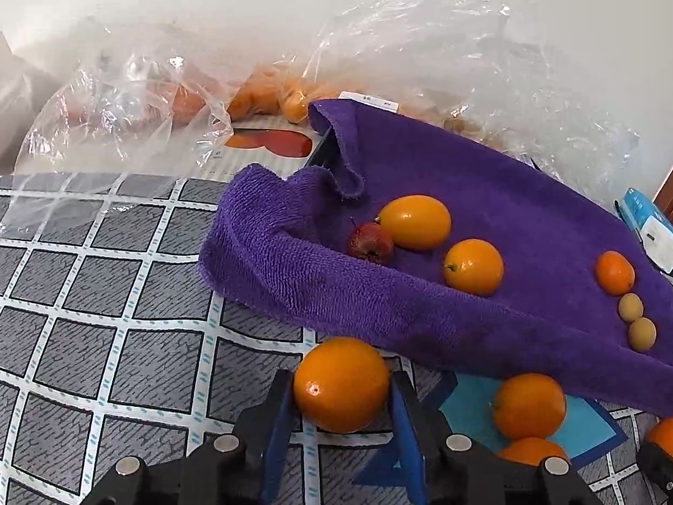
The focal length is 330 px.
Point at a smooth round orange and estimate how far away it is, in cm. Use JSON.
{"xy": [341, 384], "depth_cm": 10.3}
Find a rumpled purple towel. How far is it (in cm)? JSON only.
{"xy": [510, 223], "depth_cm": 24.2}
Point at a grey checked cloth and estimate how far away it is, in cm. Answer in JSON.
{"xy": [76, 326], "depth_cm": 11.3}
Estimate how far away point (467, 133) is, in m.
0.29
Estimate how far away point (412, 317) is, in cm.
12.9
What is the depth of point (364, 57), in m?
0.28
